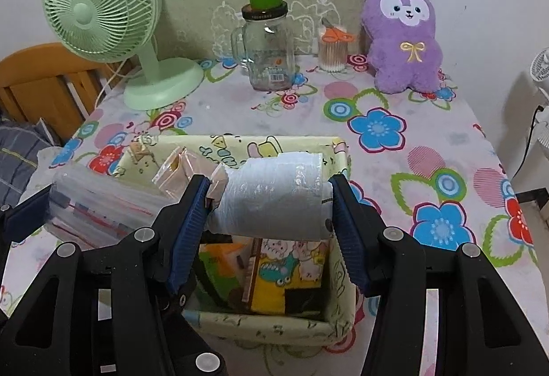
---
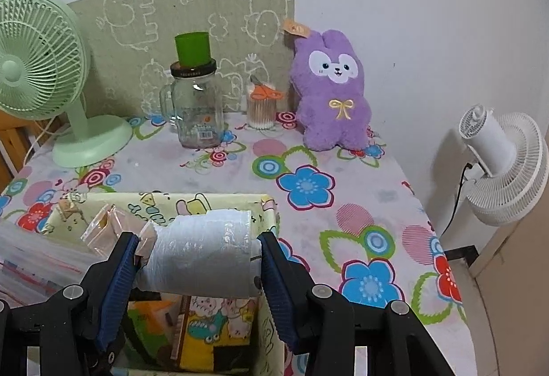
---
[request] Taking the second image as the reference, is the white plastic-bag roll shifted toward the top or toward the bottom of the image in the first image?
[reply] Toward the top.
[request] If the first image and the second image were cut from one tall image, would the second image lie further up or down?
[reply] Up.
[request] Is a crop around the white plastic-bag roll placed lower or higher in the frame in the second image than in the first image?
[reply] Lower.
